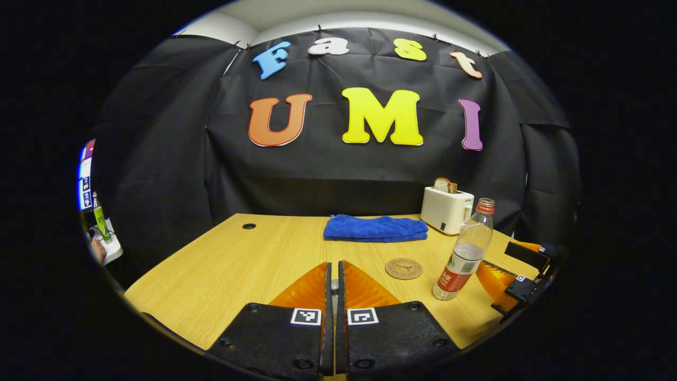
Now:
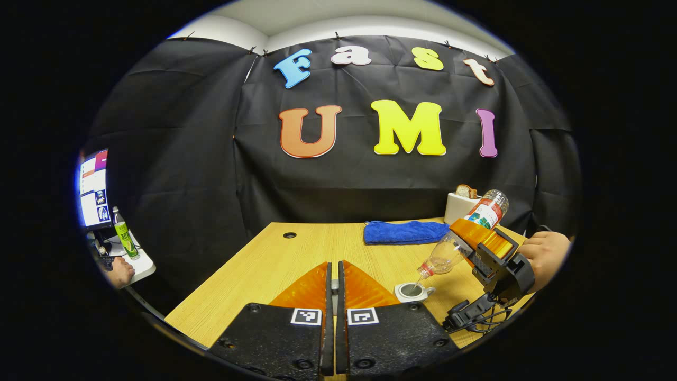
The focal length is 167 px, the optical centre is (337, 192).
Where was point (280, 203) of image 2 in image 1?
[246, 194]
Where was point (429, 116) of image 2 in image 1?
[405, 104]
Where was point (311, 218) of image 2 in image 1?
[276, 210]
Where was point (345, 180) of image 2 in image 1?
[310, 170]
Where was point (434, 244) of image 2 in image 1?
[403, 243]
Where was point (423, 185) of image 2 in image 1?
[396, 177]
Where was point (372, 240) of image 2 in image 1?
[331, 235]
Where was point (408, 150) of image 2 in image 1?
[380, 139]
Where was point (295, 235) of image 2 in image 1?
[254, 226]
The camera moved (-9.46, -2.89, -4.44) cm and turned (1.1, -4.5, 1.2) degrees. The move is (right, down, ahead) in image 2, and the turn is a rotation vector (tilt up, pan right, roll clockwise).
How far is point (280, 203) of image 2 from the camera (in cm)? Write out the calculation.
Match in image 1: (246, 194)
Lens distortion: too large to triangulate
Depth by eye ≈ 78.2 cm
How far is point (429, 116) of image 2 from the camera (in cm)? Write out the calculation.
Match in image 1: (405, 104)
Lens distortion: too large to triangulate
Depth by eye ≈ 63.8 cm
